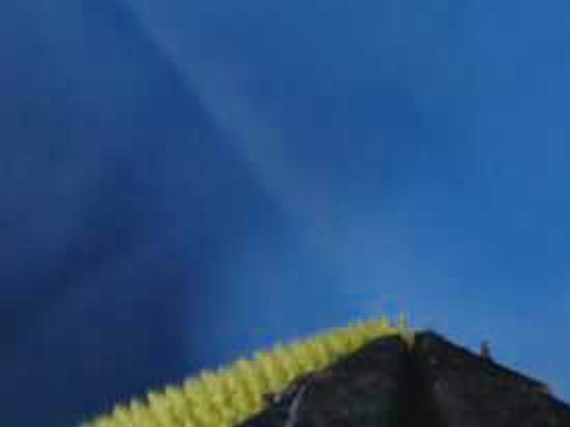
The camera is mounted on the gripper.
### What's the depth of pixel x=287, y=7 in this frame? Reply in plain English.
Pixel x=287, y=7 sits 0.331 m from the camera.

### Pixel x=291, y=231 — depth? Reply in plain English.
The distance from the camera to pixel x=291, y=231 comes out to 0.318 m.

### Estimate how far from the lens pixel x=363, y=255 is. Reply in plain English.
Judging by eye, pixel x=363, y=255 is 0.318 m from the camera.

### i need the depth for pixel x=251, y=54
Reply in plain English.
Pixel x=251, y=54 appears at a camera distance of 0.328 m.

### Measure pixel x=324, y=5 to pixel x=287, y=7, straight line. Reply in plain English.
Pixel x=324, y=5 and pixel x=287, y=7 sit about 0.009 m from each other.

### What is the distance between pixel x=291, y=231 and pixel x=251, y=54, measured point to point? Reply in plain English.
The straight-line distance between pixel x=291, y=231 and pixel x=251, y=54 is 0.044 m.

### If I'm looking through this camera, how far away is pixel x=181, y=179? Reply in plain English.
The z-distance from the camera to pixel x=181, y=179 is 0.320 m.

